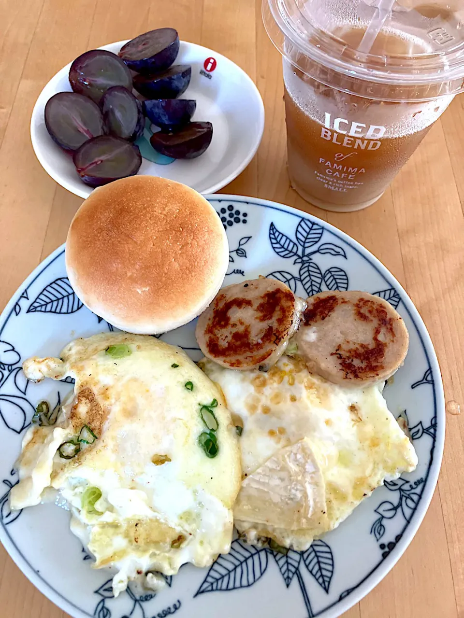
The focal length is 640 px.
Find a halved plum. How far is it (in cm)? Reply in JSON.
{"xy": [106, 160], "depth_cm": 41.2}
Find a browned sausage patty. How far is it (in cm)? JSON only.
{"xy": [352, 337], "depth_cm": 35.7}
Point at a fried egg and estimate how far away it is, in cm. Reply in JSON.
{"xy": [135, 457], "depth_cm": 33.1}
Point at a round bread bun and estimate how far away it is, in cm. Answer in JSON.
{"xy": [146, 253], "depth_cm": 33.7}
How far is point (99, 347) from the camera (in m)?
0.36
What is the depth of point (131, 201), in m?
0.35
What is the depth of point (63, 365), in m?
0.36
